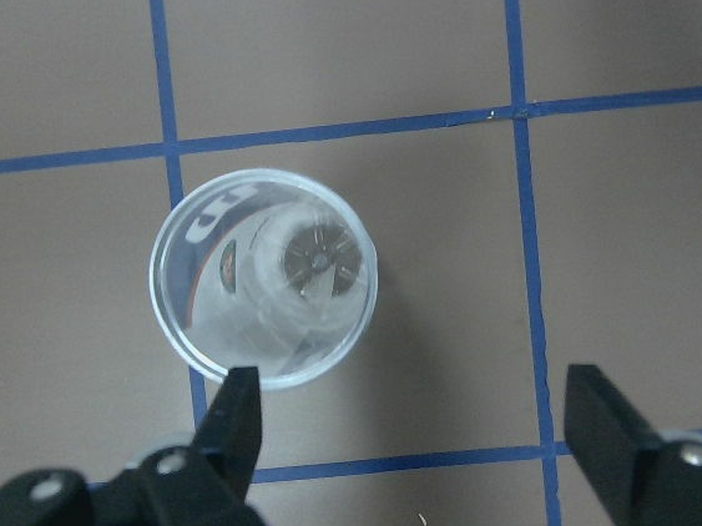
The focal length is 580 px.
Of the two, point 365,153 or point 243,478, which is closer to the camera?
point 243,478

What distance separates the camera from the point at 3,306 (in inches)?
16.77

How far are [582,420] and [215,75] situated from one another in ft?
1.156

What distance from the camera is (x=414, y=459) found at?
0.411 metres

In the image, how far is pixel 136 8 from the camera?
1.339ft

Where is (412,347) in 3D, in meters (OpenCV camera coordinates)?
(0.043, 0.059, 0.407)

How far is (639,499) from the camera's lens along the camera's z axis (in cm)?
10.3

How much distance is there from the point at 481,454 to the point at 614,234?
0.177 metres

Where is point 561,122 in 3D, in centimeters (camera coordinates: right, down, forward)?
(14.4, -9.6, 39.2)

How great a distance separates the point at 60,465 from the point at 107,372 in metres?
0.077

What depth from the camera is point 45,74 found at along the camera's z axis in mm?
415

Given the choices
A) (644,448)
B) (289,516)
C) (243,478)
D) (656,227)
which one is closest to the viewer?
(644,448)

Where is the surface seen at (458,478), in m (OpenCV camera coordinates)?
(0.075, 0.150, 0.410)

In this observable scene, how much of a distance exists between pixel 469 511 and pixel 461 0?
0.355m

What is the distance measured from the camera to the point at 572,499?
0.405 metres

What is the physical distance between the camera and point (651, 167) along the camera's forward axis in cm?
39.0

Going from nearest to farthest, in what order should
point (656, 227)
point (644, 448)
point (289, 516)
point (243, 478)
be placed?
point (644, 448)
point (243, 478)
point (656, 227)
point (289, 516)

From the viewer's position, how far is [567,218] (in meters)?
0.395

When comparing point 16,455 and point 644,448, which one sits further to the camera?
point 16,455

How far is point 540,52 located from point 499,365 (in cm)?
21.7

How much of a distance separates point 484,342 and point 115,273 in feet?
0.865

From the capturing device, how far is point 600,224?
0.394 m
